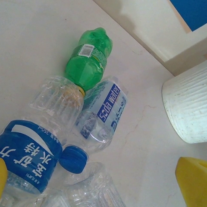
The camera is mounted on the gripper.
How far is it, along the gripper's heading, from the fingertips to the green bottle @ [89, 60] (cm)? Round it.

18cm

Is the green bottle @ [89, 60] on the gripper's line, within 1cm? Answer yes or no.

no

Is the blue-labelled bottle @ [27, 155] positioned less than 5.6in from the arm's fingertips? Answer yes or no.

yes

